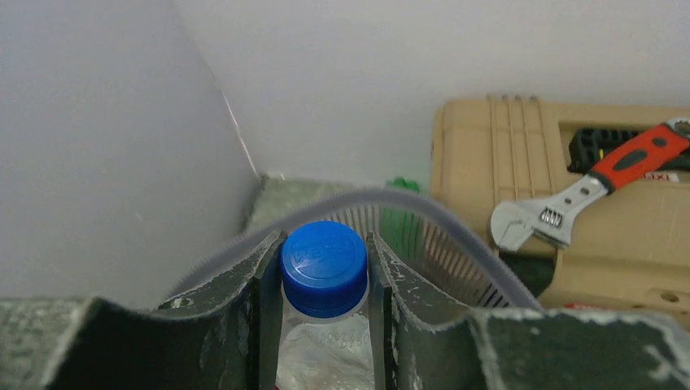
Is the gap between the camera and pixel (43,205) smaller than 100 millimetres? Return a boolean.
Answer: false
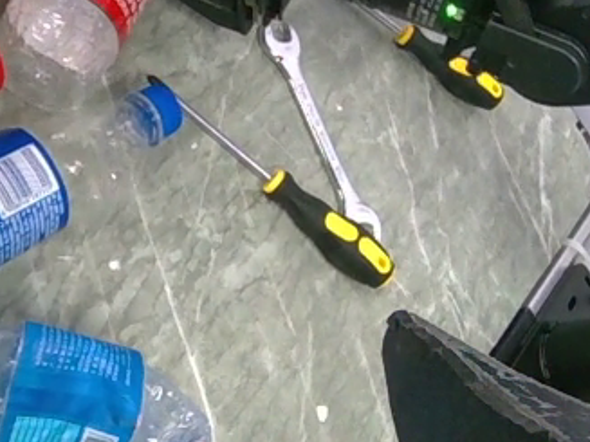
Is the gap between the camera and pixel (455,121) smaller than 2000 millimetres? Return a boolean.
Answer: true
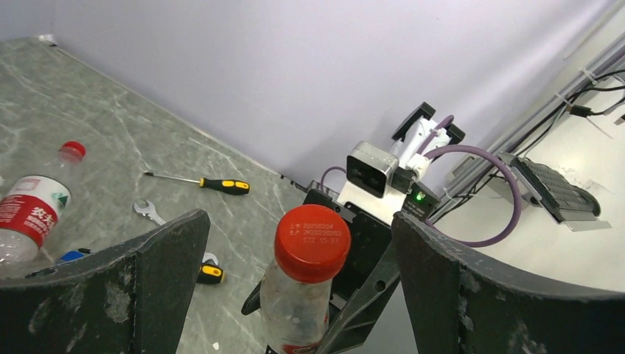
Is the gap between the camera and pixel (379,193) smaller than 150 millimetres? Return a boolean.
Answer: false
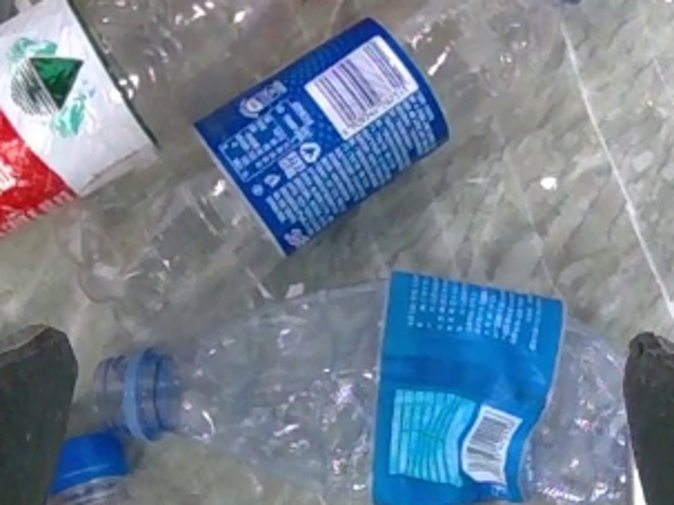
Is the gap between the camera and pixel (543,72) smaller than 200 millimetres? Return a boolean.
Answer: false
